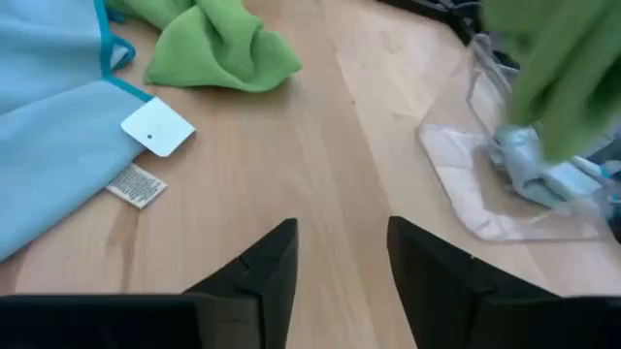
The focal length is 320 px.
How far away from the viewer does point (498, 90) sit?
9.67 inches

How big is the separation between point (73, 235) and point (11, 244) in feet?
0.080

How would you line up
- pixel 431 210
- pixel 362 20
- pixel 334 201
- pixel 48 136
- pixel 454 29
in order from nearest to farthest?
pixel 48 136 < pixel 334 201 < pixel 431 210 < pixel 362 20 < pixel 454 29

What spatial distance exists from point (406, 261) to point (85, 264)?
16.6 cm

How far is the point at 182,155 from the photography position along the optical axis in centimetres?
22.5

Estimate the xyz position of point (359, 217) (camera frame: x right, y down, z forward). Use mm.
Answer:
(37, 33, 248)

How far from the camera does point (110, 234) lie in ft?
0.581

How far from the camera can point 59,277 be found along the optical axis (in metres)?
0.157

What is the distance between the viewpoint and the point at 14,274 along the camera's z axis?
0.151 meters

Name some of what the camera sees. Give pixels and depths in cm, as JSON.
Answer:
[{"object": "white tag", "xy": [156, 127], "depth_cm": 21.5}]

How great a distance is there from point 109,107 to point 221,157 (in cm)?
8.1

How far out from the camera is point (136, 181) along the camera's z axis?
199 millimetres

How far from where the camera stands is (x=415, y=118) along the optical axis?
36.6 centimetres

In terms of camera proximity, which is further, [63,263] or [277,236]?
[63,263]

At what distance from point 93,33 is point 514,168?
40.5 centimetres

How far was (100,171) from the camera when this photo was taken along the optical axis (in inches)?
7.49

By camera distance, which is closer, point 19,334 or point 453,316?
point 19,334

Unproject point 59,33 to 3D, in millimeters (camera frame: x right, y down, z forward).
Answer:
(-175, -99, 216)
